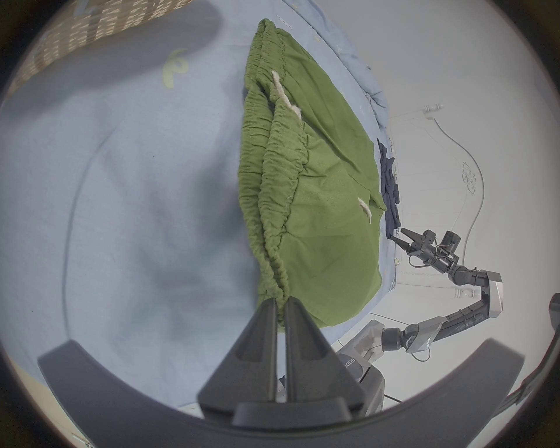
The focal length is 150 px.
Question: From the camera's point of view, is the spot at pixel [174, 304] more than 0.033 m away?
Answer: Yep.

